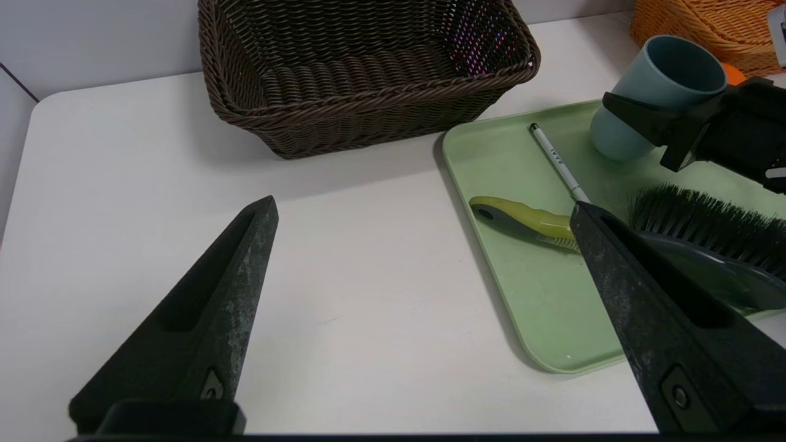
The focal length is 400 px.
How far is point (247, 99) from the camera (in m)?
0.38
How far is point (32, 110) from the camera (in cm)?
44.2
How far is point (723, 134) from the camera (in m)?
0.31
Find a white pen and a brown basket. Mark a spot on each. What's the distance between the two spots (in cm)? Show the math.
White pen: pixel (538, 134), depth ≈ 43.4 cm
Brown basket: pixel (339, 74), depth ≈ 46.6 cm
Gap across the image ≈ 23.6 cm
Depth gap = 46.6 − 43.4 = 3.2 cm
Distance = √(gap across the image² + depth gap²) = √(23.6² + 3.2²) = 23.8 cm
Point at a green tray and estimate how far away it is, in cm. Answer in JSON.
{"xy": [500, 167], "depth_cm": 41.8}
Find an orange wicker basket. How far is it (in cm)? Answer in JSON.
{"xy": [735, 26], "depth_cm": 54.6}
